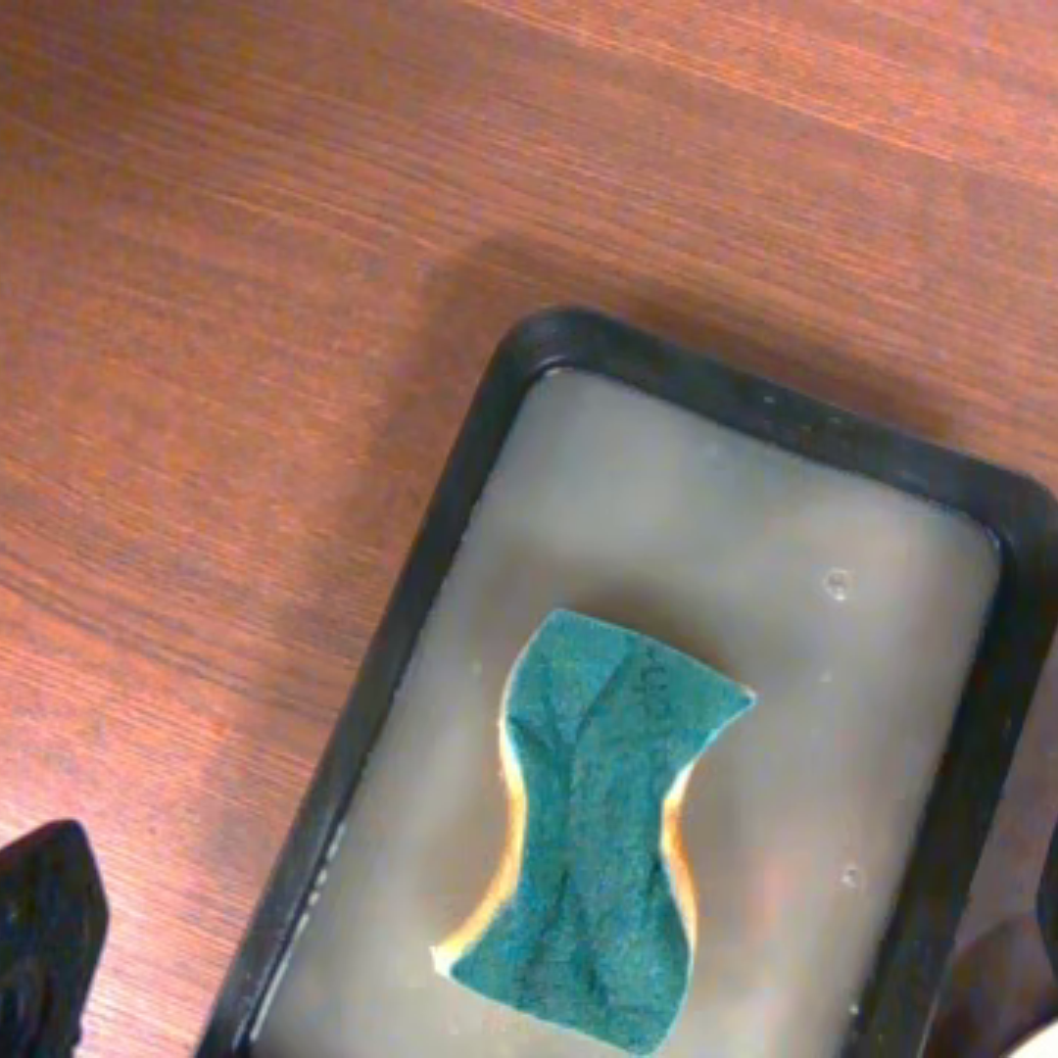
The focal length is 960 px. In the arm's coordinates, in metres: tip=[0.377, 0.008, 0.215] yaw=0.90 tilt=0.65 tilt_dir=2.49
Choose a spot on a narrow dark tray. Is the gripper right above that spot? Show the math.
Narrow dark tray: pixel (559, 339)
Going straight down, the gripper lands at: (577, 770)
Error right in the picture ≈ -0.008 m
Error up in the picture ≈ 0.138 m
Picture right, in the arm's axes = (cos(yaw), sin(yaw)) = (cos(0.90), sin(0.90)) = (0.622, 0.783)
Picture up, in the arm's axes = (-sin(yaw), cos(yaw)) = (-0.783, 0.622)
Move = error right * picture right + error up * picture up = -0.008 * (0.622, 0.783) + 0.138 * (-0.783, 0.622) = (-0.113, 0.080) m
New position = tip + move = (0.377, 0.008) + (-0.113, 0.080) = (0.264, 0.088) m
Length of the move = sqrt((-0.113)^2 + 0.080^2) = 0.138 m
Lined up (within 0.02 m)? 0.138 >= 0.02, so no
